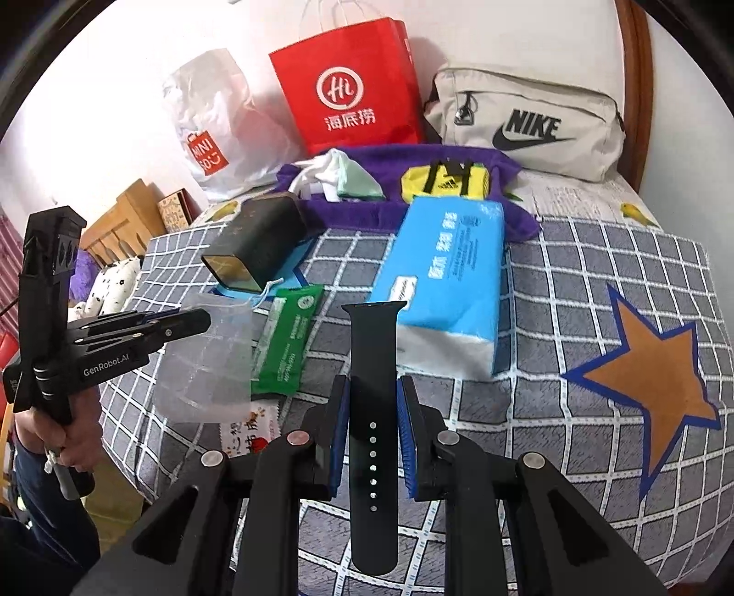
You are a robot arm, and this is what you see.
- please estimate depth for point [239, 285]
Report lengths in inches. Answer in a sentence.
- Point [239, 285] has a depth from the camera of 12.2 inches.
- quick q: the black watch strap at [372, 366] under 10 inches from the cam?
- yes
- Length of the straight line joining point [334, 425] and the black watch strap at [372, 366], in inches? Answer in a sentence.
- Going straight from point [334, 425] to the black watch strap at [372, 366] covers 1.7 inches.
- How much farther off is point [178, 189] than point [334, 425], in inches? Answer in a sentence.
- Measured from the camera, point [178, 189] sits behind point [334, 425] by 25.9 inches.
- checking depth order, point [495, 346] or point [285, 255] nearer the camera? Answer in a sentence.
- Of point [495, 346] and point [285, 255], the one in front from the camera's view is point [495, 346].
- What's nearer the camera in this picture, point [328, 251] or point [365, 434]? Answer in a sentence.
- Between point [328, 251] and point [365, 434], the one closer to the camera is point [365, 434].
